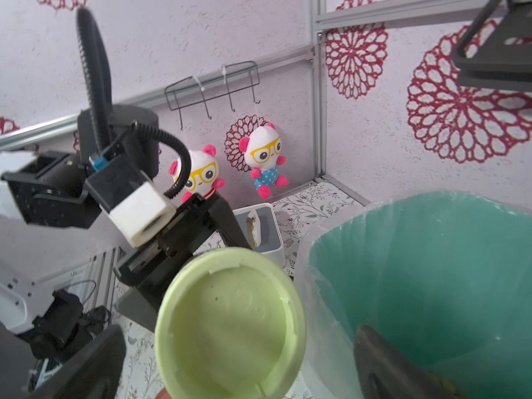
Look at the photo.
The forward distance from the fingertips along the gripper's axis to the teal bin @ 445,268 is 15.7 cm.
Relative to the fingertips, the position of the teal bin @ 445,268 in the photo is higher.
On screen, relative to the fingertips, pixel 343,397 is lower.
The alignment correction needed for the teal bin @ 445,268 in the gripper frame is 24.0 cm right and 9.7 cm down.
